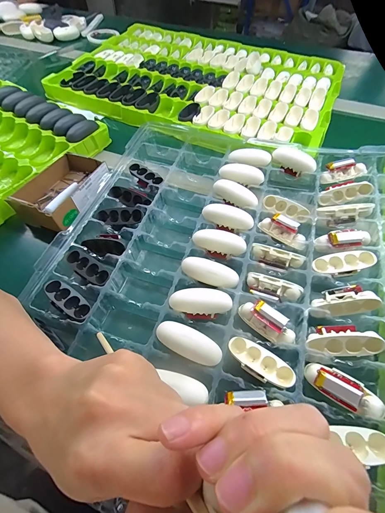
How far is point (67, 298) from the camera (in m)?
0.279
